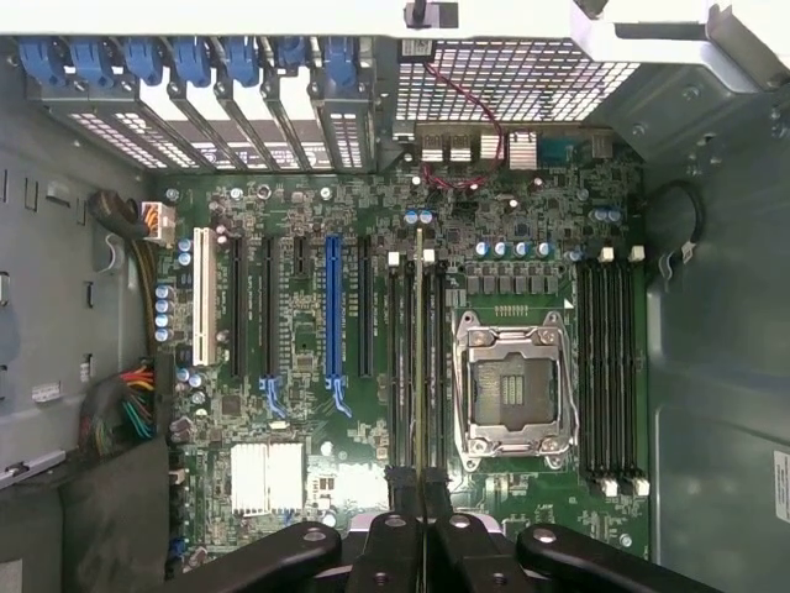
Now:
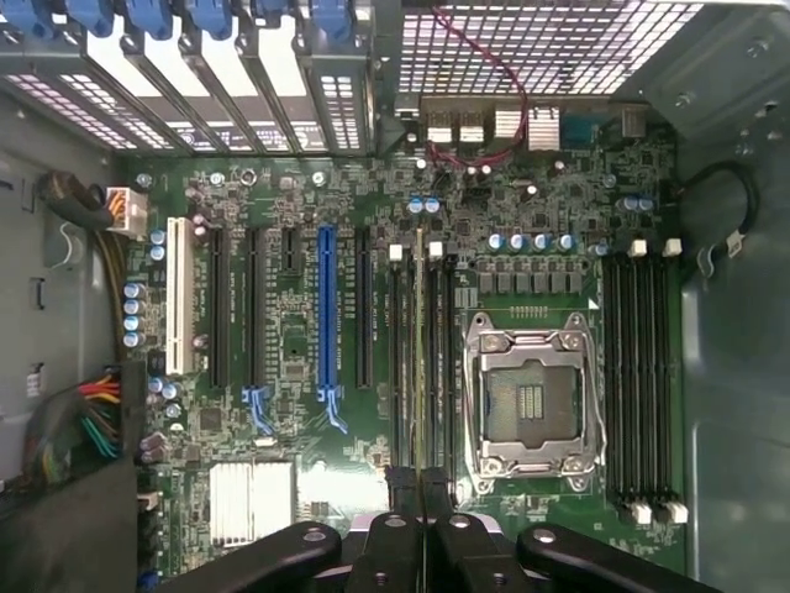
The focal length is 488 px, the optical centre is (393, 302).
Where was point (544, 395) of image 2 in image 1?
[525, 384]
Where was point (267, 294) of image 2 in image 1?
[280, 295]
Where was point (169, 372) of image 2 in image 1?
[196, 363]
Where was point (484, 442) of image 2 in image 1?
[472, 425]
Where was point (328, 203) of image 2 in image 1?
[334, 214]
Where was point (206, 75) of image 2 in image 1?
[236, 115]
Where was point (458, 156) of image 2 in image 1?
[449, 173]
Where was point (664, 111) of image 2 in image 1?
[625, 137]
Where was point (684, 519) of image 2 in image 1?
[646, 492]
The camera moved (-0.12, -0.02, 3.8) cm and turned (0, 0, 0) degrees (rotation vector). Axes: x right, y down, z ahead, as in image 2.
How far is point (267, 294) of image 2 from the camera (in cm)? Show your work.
In image 1: (280, 295)
Lens distortion: small
With the camera's turn undone = (280, 295) rotated by (0, 0, 0) degrees = (280, 295)
Parallax in x = 280 − 267 = 13 px
Pixels from centre = 280 − 393 = -113 px
Depth = (focal length × move right − pixels from centre × move ahead) ÷ parallax = (488 × (-0.12) − (-113) × 3.8) ÷ 13 = (-58.56 − (-429.4)) ÷ 13 = 370.84 ÷ 13 = 28.5 cm
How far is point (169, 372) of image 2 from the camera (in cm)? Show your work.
In image 1: (196, 363)
Lens distortion: small
With the camera's turn undone = (196, 363) rotated by (0, 0, 0) degrees = (196, 363)
Parallax in x = 196 − 169 = 27 px
Pixels from centre = 196 − 393 = -197 px
Depth = (focal length × move right − pixels from centre × move ahead) ÷ parallax = (488 × (-0.12) − (-197) × 3.8) ÷ 27 = (-58.56 − (-748.6)) ÷ 27 = 690.04 ÷ 27 = 25.6 cm
